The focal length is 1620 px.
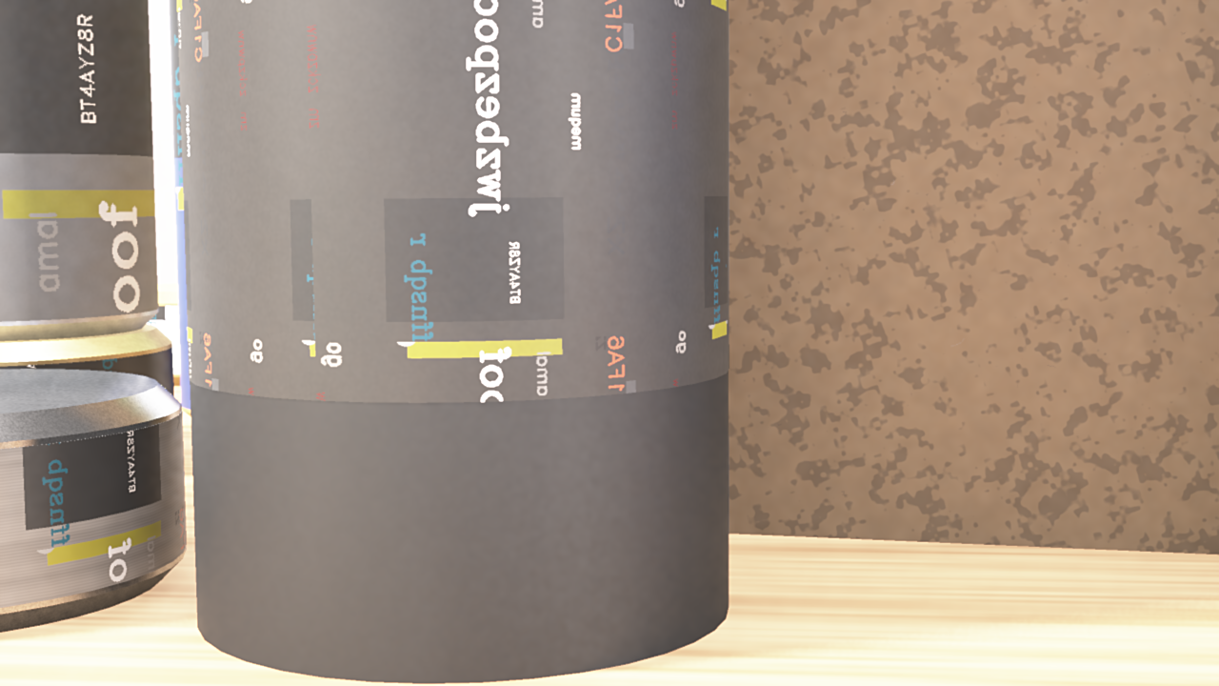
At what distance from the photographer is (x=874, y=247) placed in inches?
12.47

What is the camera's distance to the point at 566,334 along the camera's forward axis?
0.748 ft

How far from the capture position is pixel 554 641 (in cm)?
23.1

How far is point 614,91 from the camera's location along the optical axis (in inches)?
9.01

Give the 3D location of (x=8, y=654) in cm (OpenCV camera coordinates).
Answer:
(-9.1, 4.7, 24.5)

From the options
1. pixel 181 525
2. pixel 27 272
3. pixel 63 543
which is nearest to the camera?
pixel 63 543

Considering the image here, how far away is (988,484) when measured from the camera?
0.315 m

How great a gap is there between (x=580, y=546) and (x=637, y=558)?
10mm

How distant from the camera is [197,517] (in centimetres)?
25.4

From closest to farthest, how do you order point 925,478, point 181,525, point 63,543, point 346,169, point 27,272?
point 346,169 < point 63,543 < point 181,525 < point 925,478 < point 27,272

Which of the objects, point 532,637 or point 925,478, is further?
point 925,478

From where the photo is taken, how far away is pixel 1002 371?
1.027ft

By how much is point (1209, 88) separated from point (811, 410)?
0.096m

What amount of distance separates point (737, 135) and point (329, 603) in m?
0.137

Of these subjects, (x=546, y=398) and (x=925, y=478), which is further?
(x=925, y=478)

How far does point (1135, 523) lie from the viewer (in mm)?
309

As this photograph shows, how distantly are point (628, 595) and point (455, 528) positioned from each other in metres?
0.028

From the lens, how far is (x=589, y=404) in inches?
9.07

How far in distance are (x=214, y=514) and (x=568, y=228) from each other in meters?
0.071

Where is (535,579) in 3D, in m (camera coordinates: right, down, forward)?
(-0.010, 0.034, 0.229)

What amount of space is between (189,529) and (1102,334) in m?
0.188

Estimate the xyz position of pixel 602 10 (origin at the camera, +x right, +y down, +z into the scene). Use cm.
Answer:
(-0.1, -4.7, 22.7)

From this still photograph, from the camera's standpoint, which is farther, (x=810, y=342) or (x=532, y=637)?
(x=810, y=342)
